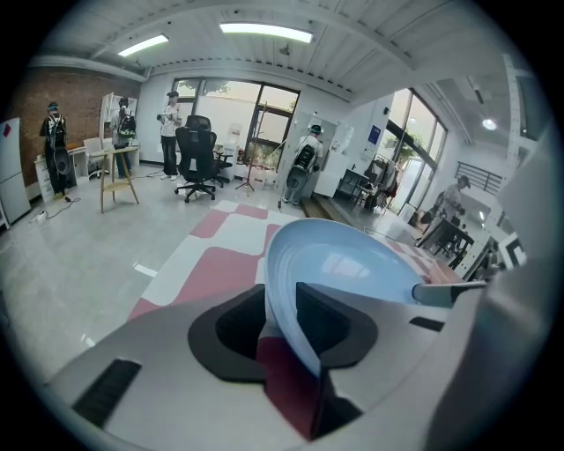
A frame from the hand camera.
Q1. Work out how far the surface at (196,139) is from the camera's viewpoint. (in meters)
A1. The depth is 1.250 meters.

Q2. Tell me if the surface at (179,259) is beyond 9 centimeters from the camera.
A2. yes

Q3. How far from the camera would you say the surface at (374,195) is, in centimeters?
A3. Roughly 323.2 centimeters.

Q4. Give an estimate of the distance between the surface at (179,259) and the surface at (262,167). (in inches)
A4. Approximately 119.2 inches.

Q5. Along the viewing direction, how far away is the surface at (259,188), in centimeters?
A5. I'd estimate 292.8 centimeters.

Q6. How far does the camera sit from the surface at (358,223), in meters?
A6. Maybe 1.966 meters.

